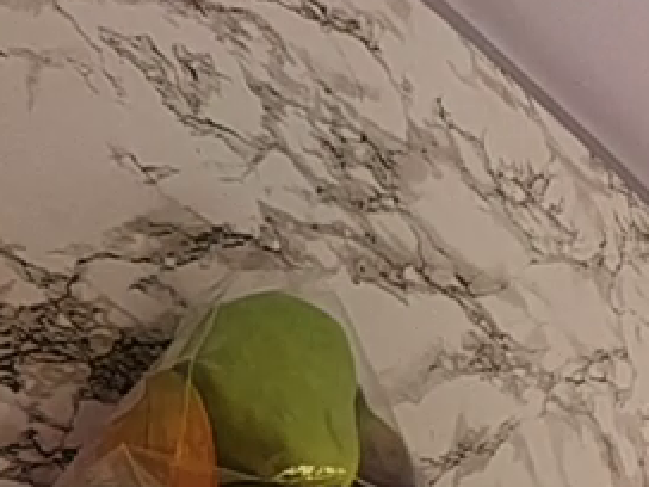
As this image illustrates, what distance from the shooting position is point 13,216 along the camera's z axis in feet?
0.991

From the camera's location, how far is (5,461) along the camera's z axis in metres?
0.276

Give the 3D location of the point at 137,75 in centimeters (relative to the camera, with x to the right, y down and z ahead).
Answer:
(-8.7, -7.7, 36.0)

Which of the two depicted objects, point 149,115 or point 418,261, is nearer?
point 149,115

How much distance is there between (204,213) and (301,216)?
0.063 m

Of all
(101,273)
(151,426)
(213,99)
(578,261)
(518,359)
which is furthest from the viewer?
(578,261)

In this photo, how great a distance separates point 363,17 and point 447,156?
0.107 meters

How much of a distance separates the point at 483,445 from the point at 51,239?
0.303 meters

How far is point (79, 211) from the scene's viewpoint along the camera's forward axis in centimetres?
32.5

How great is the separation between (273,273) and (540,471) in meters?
0.264

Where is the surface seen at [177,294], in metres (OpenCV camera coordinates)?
(-0.065, 0.022, 0.352)

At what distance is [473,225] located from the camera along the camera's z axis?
0.534 meters

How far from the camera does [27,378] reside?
0.955 feet

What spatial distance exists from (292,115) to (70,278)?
0.535ft

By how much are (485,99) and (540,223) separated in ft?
0.346

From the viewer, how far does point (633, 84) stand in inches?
26.34

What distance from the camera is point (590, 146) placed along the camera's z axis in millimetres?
720

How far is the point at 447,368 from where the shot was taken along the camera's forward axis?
18.83 inches

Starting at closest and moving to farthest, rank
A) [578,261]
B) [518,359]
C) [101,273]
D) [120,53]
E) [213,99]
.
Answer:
[101,273] → [120,53] → [213,99] → [518,359] → [578,261]

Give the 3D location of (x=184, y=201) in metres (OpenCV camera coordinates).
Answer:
(-0.064, -0.019, 0.366)

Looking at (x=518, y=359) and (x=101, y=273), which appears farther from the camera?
(x=518, y=359)

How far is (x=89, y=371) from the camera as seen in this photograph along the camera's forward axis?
31.2 cm
